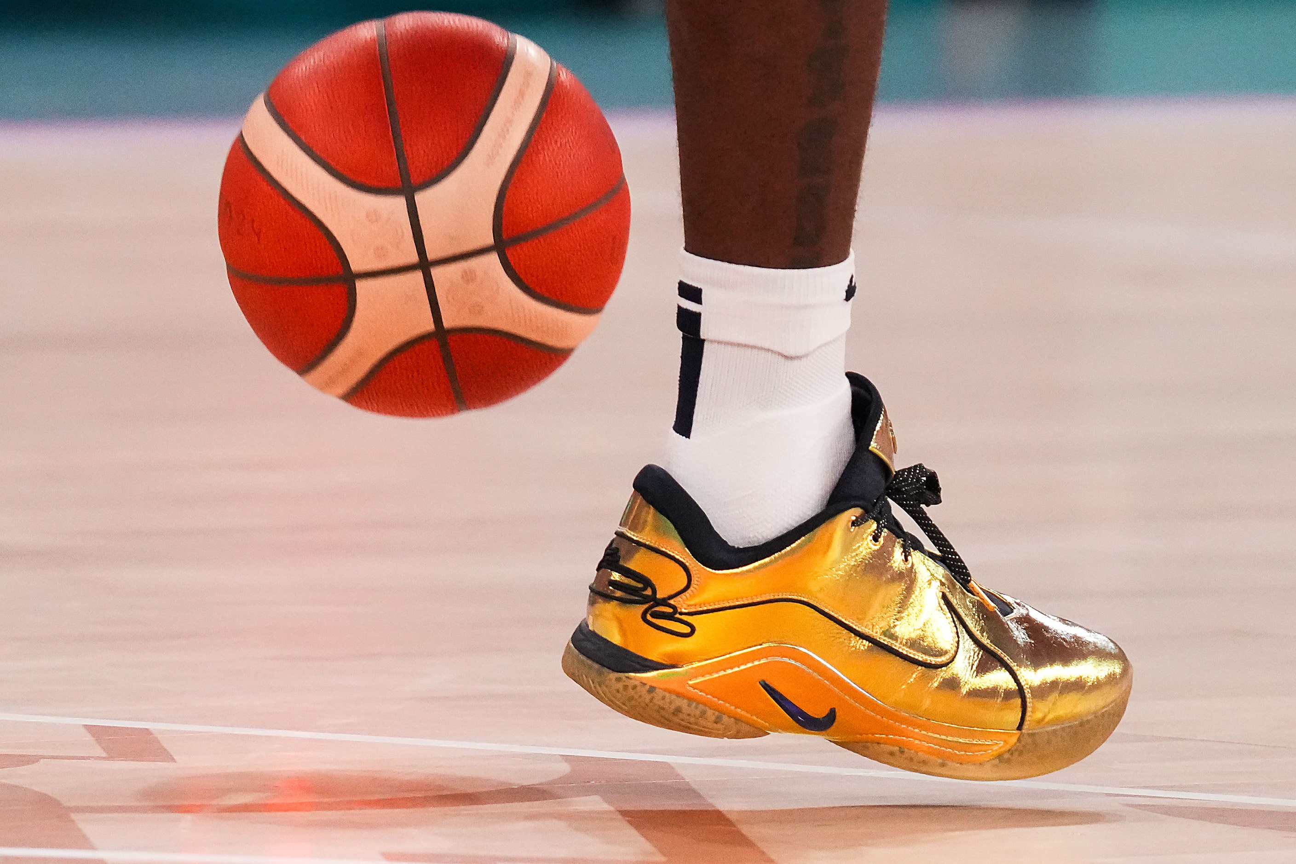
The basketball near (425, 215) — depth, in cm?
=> Around 169.4 centimetres.
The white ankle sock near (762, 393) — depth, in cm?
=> Around 143.2 centimetres.
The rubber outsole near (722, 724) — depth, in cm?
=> Around 140.7 centimetres.
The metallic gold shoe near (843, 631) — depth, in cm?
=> Around 140.4 centimetres.
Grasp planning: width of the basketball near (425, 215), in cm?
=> I'd estimate 26.3 centimetres.
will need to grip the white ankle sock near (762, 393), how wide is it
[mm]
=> Probably around 94 millimetres.
